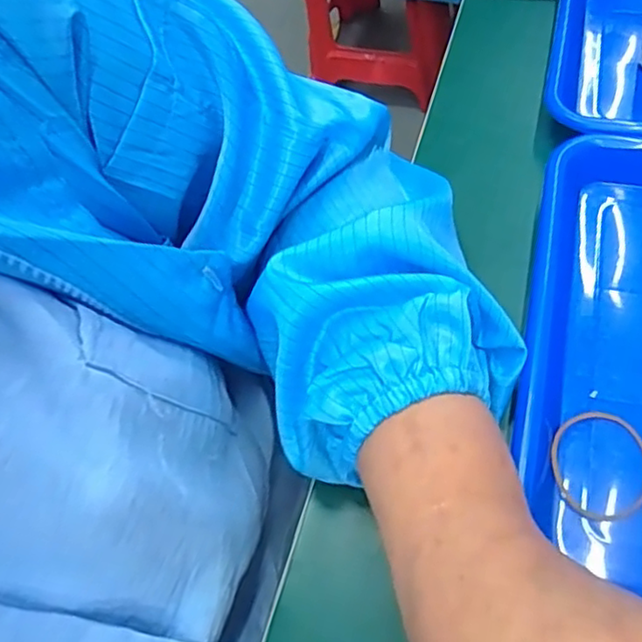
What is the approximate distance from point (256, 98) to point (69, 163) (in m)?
0.098

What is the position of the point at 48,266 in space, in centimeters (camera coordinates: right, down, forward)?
(-7.5, -1.9, 20.0)

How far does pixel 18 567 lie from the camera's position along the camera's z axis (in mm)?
210

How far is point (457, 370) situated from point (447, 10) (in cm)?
140.8

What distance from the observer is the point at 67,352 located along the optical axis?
205 millimetres

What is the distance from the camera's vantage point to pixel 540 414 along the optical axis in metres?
0.294

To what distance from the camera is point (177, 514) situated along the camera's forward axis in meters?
0.235

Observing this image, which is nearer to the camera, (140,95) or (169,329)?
(140,95)

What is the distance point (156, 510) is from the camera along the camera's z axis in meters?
0.227

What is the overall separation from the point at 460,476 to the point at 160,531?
9.8cm

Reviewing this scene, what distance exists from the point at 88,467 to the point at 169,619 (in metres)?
0.070

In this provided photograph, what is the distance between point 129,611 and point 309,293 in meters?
0.116

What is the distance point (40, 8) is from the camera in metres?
0.188

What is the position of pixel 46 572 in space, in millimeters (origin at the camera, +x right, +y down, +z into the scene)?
(-73, 66, 215)

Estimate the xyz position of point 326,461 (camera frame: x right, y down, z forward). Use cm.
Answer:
(0.7, 5.5, 28.9)

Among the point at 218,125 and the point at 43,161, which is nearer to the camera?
the point at 43,161

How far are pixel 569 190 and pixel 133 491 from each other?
10.49 inches

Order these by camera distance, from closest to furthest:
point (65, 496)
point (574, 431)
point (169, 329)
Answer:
point (65, 496), point (169, 329), point (574, 431)

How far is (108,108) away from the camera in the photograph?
0.223m

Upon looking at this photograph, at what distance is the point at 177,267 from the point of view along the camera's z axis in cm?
23.3

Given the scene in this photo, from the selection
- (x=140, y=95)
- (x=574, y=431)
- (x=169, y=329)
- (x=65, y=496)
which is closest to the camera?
(x=65, y=496)

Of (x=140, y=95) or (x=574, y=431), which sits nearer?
(x=140, y=95)

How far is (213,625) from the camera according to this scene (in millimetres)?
256
